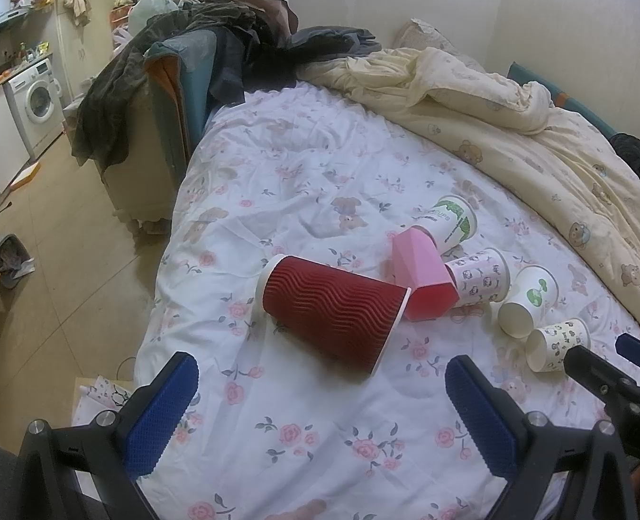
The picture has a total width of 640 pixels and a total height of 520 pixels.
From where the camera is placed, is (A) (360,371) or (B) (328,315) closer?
(B) (328,315)

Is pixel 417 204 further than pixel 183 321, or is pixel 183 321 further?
pixel 417 204

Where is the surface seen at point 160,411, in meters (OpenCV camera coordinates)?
(-0.051, 0.048, 0.074)

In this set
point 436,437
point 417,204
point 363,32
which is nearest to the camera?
point 436,437

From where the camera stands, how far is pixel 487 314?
0.319 metres

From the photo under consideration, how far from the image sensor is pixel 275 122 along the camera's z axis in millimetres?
559

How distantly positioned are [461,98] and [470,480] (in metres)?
0.663

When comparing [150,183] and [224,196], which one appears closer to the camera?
[224,196]

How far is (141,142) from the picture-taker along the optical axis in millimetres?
649

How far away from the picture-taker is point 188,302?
0.260m

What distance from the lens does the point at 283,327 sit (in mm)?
284

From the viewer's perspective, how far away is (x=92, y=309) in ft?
2.512

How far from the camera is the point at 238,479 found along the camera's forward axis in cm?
17.2

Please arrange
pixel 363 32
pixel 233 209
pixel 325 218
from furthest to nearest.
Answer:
pixel 363 32 > pixel 325 218 > pixel 233 209

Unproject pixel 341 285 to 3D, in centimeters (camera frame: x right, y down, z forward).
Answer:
(1.8, 2.1, 24.5)

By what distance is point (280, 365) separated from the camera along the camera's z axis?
0.844 ft

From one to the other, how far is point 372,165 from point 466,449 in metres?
0.460

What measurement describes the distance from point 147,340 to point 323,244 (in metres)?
0.240

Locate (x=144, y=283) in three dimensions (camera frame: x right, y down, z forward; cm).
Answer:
(-58.2, 7.2, 84.3)

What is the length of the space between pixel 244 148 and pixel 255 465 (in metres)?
0.481

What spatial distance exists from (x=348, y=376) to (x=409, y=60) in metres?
0.810

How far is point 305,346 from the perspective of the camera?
27.3cm

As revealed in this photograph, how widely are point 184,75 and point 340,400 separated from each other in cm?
53.3
